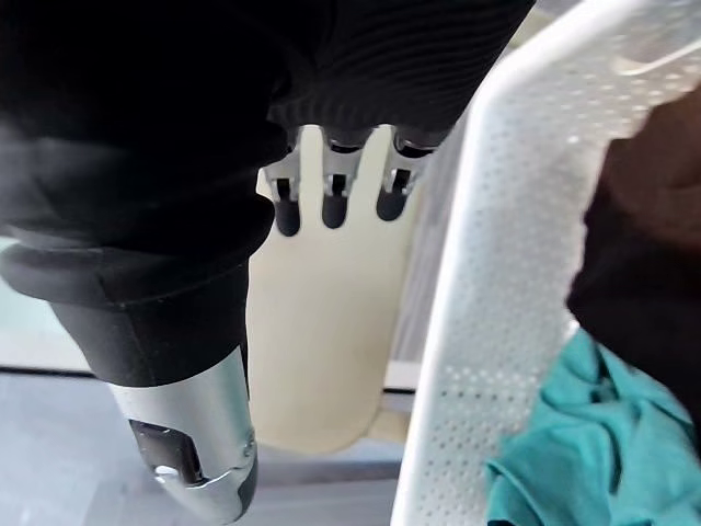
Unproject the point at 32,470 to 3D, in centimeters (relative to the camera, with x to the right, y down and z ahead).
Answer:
(-36.3, 23.1, 38.1)

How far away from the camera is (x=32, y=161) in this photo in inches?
1.44

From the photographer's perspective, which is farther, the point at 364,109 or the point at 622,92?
the point at 622,92

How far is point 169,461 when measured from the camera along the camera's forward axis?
68 millimetres

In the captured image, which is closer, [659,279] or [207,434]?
[207,434]

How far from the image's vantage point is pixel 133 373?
0.184ft

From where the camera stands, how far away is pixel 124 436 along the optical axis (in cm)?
40.0

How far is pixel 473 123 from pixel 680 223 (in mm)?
131

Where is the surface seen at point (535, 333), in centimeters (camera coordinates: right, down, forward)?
(16.2, 4.9, 27.4)

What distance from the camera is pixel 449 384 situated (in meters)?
0.266

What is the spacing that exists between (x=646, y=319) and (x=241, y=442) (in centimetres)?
21.4

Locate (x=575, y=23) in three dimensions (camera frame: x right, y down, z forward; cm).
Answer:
(10.4, -11.1, 14.3)

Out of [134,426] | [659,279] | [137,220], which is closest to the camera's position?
[137,220]

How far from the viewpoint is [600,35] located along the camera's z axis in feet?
0.470

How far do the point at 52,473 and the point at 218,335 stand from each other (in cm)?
51.2

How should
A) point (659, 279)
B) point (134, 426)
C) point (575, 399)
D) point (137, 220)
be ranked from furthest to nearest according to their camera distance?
1. point (575, 399)
2. point (659, 279)
3. point (134, 426)
4. point (137, 220)

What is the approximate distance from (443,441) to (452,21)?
0.932ft

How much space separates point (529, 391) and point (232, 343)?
290mm

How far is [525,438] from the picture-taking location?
0.842 feet

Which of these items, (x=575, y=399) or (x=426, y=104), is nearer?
(x=426, y=104)

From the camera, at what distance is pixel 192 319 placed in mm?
56

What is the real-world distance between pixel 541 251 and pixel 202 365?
11.11 inches

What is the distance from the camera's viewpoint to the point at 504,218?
262mm
